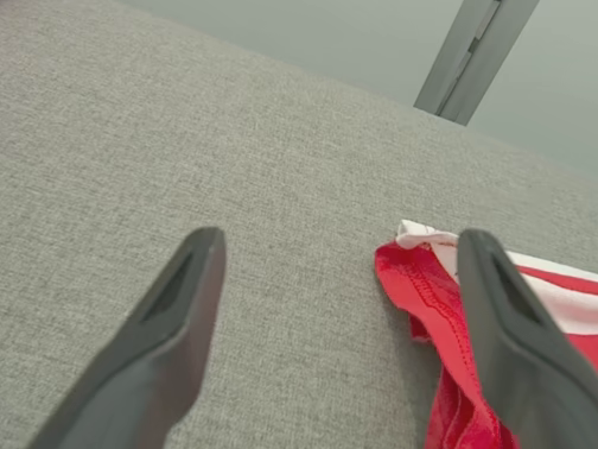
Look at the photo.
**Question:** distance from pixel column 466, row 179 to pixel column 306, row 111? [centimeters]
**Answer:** Just about 10.5 cm.

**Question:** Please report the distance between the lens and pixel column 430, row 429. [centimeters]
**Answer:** The depth is 19.4 cm.

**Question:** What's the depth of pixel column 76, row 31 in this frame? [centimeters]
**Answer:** About 34.5 cm.

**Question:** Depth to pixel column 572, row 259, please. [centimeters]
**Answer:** Estimated at 30.9 cm.

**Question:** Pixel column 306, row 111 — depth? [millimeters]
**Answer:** 351 mm or so.

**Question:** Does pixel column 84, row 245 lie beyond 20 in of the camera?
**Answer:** no

